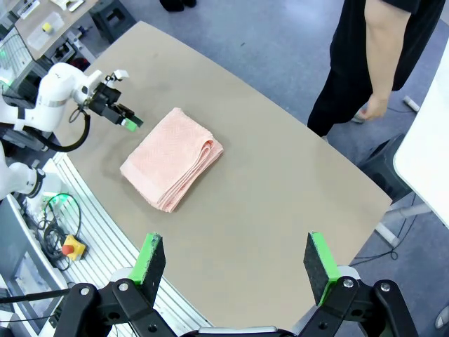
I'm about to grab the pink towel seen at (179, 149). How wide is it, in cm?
24.6 cm
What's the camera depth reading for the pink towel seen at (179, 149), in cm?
69.3 cm
